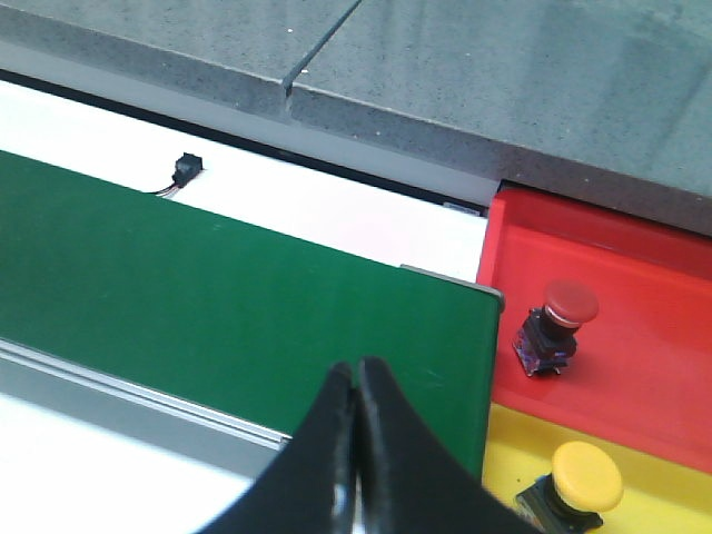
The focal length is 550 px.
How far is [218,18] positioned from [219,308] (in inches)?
15.13

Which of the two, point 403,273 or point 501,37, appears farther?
point 501,37

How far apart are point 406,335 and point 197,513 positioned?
0.168 meters

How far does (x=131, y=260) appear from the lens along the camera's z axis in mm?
374

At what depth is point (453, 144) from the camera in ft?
1.681

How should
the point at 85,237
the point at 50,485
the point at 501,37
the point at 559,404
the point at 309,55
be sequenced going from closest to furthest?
the point at 50,485
the point at 85,237
the point at 559,404
the point at 309,55
the point at 501,37

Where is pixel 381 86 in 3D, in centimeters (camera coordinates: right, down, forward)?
(2.8, -16.6, 54.1)

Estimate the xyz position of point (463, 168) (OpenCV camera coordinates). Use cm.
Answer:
(10.8, -8.3, 53.1)

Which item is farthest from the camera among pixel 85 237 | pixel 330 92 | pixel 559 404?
pixel 330 92

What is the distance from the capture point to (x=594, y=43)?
2.308 ft

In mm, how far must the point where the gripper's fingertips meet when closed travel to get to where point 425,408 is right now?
219

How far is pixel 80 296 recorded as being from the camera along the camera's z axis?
34.9 centimetres

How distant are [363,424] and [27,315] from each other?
0.314 m

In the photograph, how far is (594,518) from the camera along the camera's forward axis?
0.311m

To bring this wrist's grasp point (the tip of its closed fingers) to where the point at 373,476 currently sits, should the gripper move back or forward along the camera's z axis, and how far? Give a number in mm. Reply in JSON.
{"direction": "back", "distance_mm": 38}

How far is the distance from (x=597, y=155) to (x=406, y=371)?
0.298m

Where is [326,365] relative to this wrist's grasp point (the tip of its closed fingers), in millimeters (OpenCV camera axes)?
(-19, 36, 220)

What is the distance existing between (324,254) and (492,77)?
1.042 feet

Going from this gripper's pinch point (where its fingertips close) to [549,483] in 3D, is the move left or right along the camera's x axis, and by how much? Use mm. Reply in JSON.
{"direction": "right", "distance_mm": 111}

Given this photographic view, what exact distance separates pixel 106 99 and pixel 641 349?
1.943 feet

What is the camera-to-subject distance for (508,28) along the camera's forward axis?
701 millimetres

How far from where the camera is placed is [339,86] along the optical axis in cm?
52.9

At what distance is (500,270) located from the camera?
1.673 ft

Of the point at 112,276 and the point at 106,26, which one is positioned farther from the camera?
the point at 106,26

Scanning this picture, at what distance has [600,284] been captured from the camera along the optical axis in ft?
1.693

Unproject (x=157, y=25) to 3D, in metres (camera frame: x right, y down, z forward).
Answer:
(-0.200, -0.235, 0.566)
